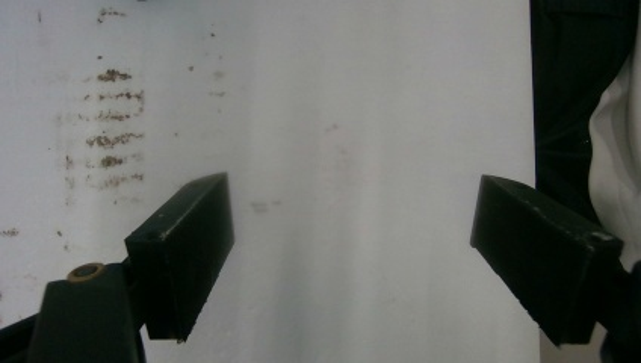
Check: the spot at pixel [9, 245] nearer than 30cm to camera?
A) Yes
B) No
A)
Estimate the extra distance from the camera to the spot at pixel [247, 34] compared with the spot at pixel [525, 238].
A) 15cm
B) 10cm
B)
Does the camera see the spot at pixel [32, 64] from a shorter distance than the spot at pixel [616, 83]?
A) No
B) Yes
B)
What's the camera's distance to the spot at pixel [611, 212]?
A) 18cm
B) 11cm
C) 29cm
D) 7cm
C)
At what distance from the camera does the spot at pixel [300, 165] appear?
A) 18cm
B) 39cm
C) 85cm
A)
